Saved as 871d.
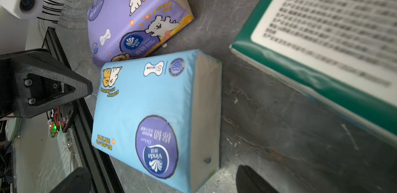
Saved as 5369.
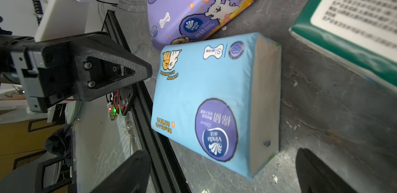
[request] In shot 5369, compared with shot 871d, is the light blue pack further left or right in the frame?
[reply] right
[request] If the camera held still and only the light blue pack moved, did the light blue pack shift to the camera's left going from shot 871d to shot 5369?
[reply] no
